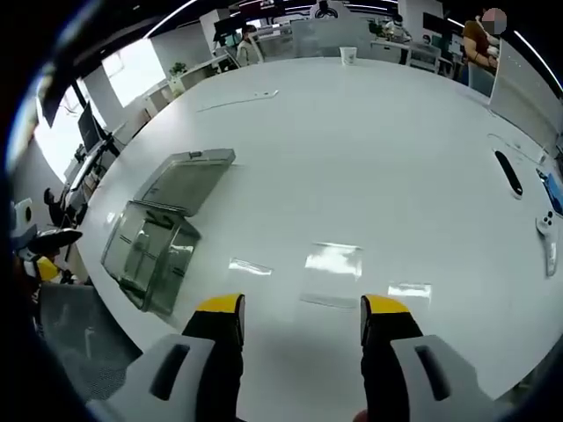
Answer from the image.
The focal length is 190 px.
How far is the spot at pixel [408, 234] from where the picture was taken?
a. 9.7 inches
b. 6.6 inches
b.

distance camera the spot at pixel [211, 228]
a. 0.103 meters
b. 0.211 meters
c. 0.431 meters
b.

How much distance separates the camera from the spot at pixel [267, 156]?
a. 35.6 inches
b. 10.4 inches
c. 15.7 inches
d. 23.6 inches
b.

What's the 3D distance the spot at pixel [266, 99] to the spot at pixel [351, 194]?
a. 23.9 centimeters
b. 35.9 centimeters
b.

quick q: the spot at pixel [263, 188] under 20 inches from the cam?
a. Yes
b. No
a.

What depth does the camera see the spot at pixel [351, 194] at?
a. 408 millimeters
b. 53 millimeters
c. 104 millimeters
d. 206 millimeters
d.

